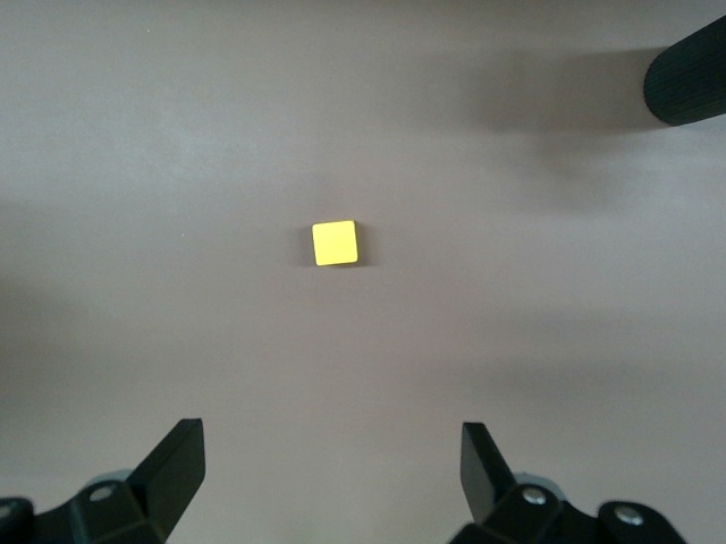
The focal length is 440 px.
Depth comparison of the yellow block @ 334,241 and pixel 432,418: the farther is pixel 432,418.
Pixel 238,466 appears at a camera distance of 24.5 inches.
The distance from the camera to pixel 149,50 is 21.3 inches.
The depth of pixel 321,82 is 21.3 inches.
